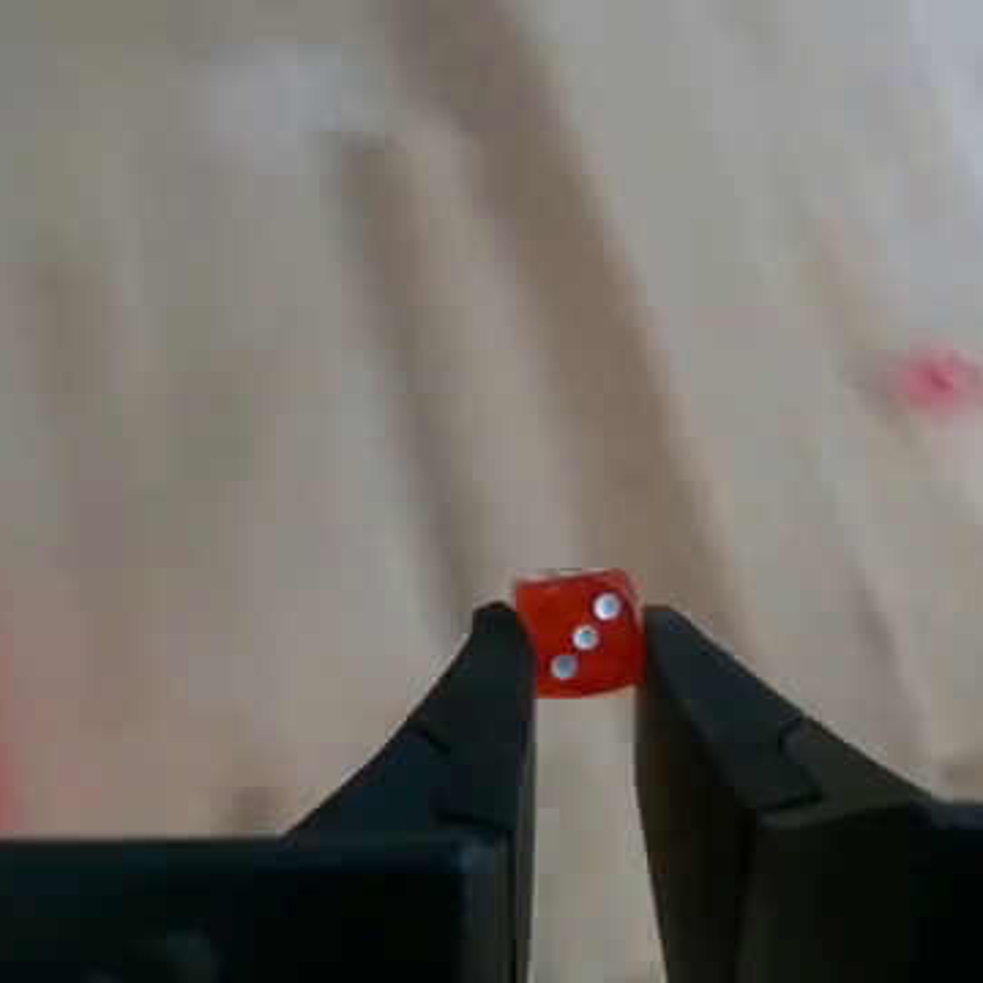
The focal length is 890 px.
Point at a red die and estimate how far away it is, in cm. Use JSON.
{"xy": [577, 610], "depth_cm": 10.0}
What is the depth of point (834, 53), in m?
0.32
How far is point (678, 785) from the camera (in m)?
0.07
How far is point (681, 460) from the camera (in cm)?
27.6
